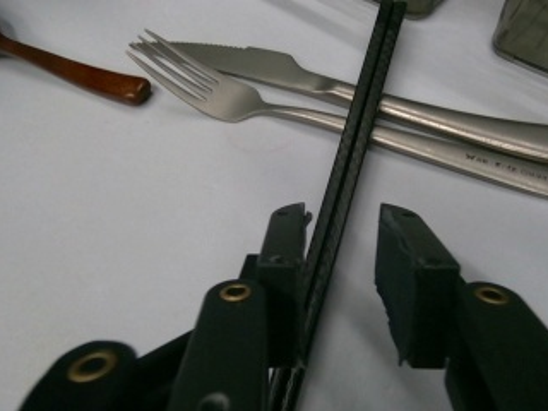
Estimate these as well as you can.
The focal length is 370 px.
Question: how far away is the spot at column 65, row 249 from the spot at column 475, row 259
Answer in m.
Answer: 0.161 m

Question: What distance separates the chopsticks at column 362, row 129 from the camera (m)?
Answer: 0.149 m

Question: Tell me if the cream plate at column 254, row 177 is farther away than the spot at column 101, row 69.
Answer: not visible

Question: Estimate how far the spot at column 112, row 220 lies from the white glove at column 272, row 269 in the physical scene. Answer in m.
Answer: not in frame

